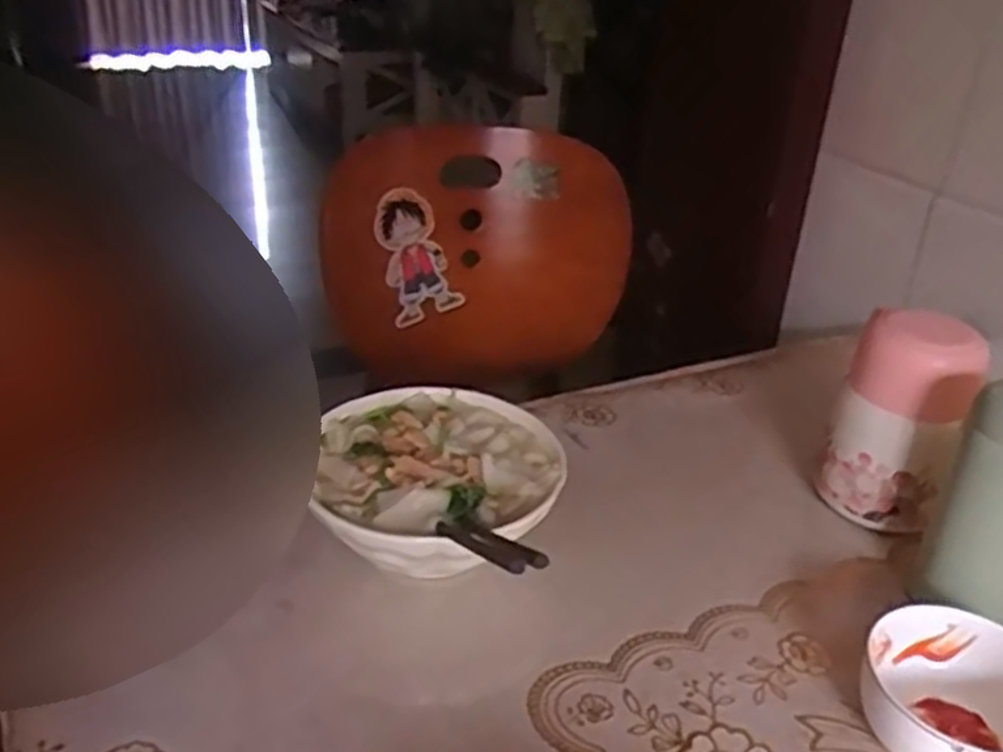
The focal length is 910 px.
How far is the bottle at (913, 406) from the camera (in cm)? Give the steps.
Edge pixels: (945, 313), (856, 524)
True span ≈ 16.8 cm
Apparent span = √((945 − 856)² + (524 − 313)²) = 229 px
Depth = focal length × true span / apparent span = 910 × 16.8 / 229 = 66.8 cm
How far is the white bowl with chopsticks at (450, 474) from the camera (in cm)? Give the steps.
Edge pixels: (315, 482), (565, 482)
True span ≈ 17.3 cm
Apparent span = 565 − 315 = 250 px
Depth = focal length × true span / apparent span = 910 × 17.3 / 250 = 63.0 cm
